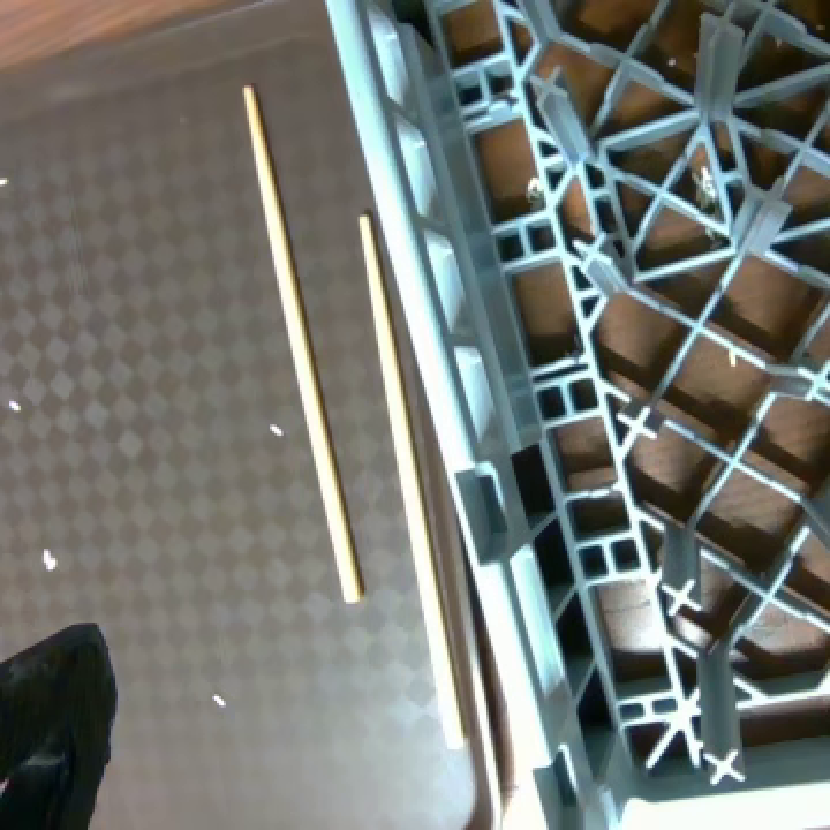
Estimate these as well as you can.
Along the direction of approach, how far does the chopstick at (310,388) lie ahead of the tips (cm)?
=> 24.3
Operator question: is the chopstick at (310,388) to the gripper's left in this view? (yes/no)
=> Yes
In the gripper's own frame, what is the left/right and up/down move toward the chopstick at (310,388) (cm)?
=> left: 9.1 / down: 6.1
